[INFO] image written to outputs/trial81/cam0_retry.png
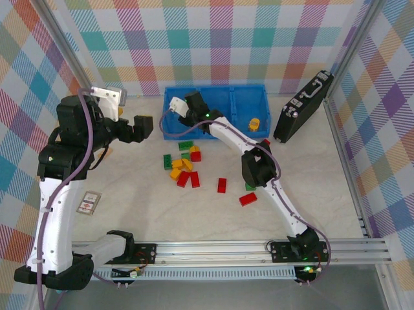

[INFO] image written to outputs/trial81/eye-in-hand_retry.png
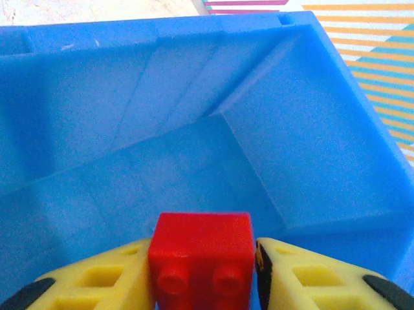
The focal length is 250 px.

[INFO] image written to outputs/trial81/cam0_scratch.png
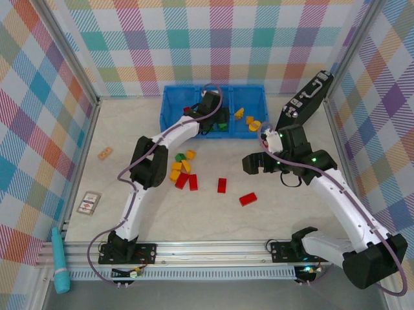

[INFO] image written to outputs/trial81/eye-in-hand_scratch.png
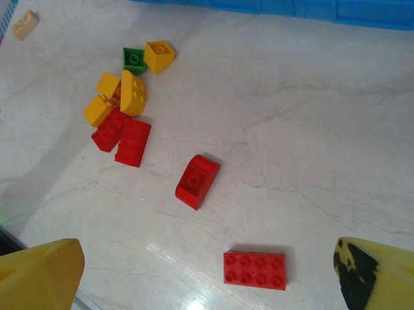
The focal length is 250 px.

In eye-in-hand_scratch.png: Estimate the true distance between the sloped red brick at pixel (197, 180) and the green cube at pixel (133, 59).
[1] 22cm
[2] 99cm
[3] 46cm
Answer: 1
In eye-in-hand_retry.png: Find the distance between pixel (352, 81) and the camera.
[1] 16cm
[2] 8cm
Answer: 1
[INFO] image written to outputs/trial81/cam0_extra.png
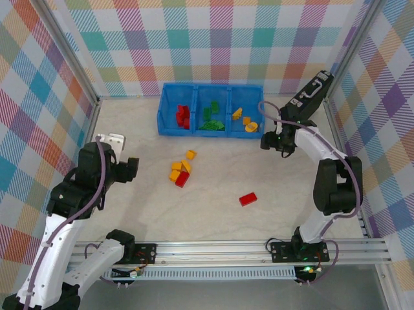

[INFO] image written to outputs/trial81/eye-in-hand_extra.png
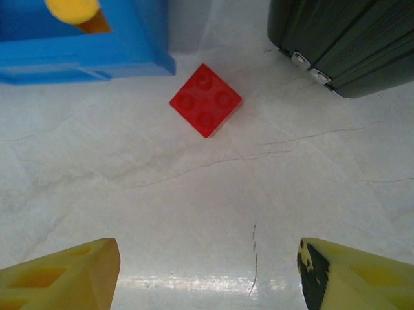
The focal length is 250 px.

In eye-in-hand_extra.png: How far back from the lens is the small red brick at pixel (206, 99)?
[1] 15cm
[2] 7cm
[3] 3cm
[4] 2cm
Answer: 1
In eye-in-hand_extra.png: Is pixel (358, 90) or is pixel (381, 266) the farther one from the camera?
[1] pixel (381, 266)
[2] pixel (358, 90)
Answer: 2
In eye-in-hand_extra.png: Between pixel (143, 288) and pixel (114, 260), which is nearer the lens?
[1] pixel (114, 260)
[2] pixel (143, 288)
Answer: 1
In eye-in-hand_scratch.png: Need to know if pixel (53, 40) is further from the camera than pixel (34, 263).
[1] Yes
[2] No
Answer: 1
